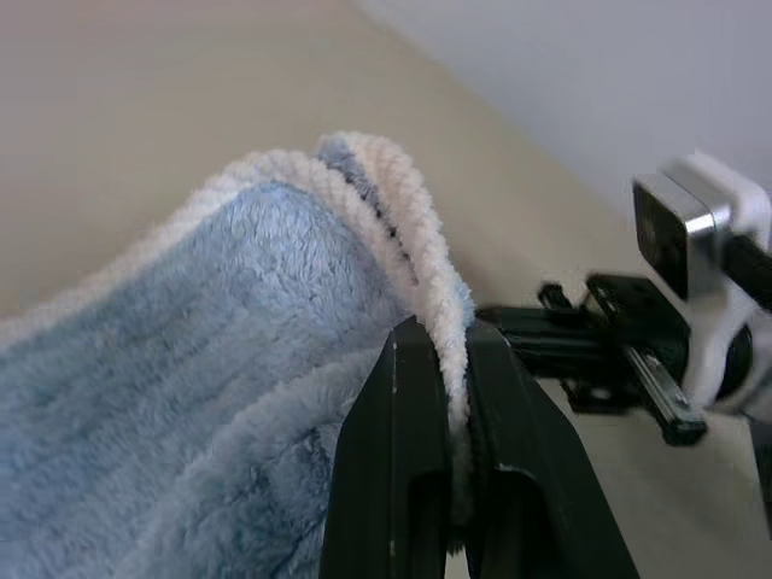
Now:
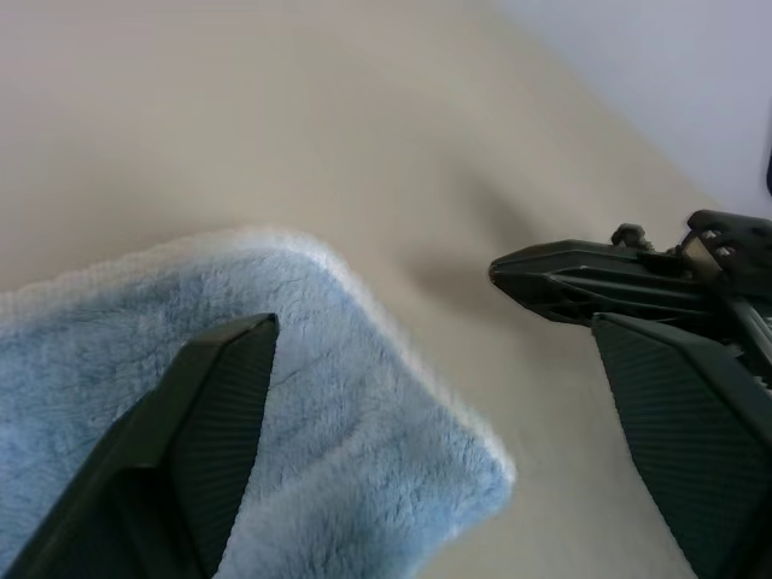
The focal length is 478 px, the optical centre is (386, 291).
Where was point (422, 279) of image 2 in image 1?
hidden
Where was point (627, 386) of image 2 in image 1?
on the gripper
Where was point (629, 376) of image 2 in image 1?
on the gripper
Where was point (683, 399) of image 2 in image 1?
on the gripper
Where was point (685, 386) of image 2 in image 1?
on the gripper
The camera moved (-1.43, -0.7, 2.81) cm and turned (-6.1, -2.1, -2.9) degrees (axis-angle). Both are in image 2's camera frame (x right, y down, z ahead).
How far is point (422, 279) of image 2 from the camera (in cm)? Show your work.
Same point in image 1: hidden, so can't triangulate
Estimated depth ≈ 21.2 cm
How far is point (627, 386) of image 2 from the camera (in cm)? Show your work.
Same point in image 1: it moves with the camera, so can't triangulate
Estimated depth ≈ 8.9 cm
